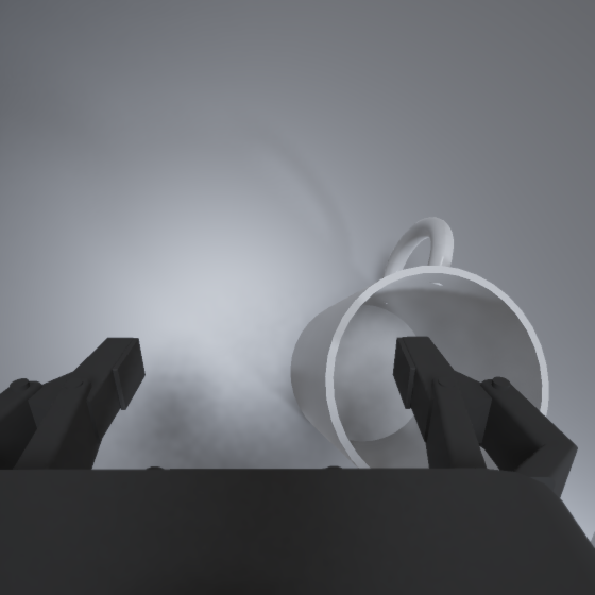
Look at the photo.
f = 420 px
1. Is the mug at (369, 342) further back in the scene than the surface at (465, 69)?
No
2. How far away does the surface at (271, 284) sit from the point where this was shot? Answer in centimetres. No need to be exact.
27 cm
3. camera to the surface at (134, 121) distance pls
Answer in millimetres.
272 mm
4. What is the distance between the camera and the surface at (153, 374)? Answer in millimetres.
252 mm
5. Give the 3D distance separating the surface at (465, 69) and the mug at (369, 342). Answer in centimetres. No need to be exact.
22 cm
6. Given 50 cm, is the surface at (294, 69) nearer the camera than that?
Yes
